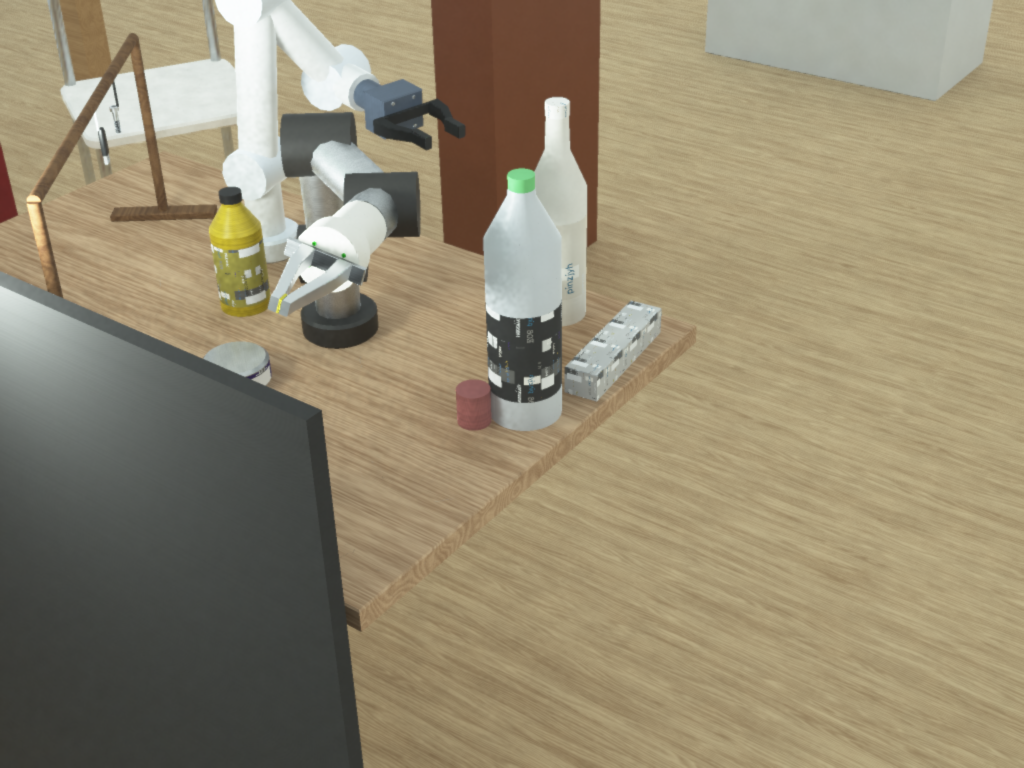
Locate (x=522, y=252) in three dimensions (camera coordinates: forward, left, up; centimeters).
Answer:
(148.7, -1.1, 14.4)

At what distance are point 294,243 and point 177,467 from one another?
266 mm

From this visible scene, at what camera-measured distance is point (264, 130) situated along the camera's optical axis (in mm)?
1885

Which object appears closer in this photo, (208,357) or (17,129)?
(208,357)

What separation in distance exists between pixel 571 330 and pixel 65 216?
863mm

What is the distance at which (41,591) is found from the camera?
1685 millimetres

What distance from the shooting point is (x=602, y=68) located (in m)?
4.801

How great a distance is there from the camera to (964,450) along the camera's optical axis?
286.0cm

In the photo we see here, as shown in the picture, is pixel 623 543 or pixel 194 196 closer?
pixel 194 196

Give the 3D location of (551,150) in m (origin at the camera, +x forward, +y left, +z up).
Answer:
(1.703, -0.049, 0.293)

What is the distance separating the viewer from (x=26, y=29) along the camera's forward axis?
5.288m

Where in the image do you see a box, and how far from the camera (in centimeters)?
[612, 351], 168.8 centimeters

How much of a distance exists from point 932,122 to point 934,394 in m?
1.604

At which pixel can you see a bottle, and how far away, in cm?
(239, 257), 180.5 cm

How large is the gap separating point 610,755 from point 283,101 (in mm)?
3016

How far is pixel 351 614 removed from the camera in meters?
1.369

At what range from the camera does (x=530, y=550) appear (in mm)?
2618

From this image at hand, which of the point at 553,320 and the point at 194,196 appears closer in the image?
the point at 553,320

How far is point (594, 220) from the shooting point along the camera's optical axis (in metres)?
3.643
